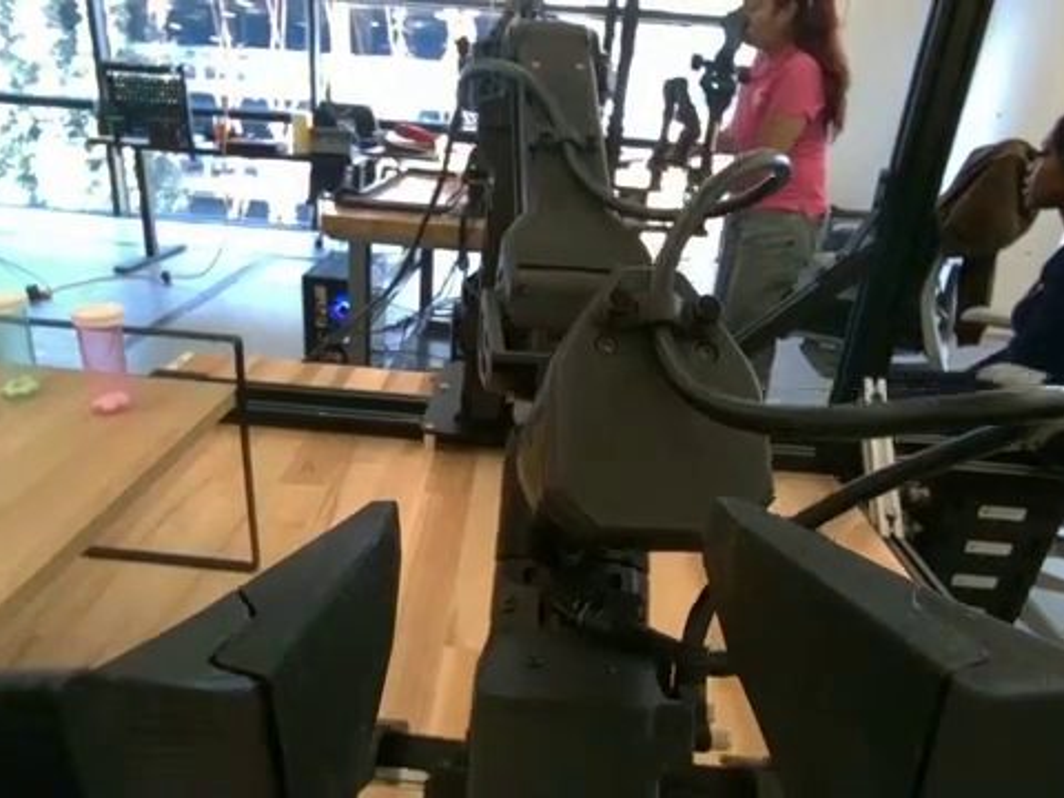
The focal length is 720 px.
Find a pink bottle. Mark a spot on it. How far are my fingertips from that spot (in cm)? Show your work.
Where the fingertips would meet: pixel (552, 531), depth: about 11.0 cm
Pink bottle: pixel (96, 320), depth: about 40.9 cm
Ahead = object depth - fingertip depth = 40.9 - 11.0 = 29.9 cm
Right of the fingertips: about -23.3 cm
Down from the fingertips: about -6.8 cm
Straight-line distance = sqrt(ahead^2 + right^2 + down^2) = sqrt(29.9^2 + (-23.3)^2 + (-6.8)^2) = 38.5 cm
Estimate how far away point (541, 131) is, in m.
0.336
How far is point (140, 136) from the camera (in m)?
3.861
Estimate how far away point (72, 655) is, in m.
0.445
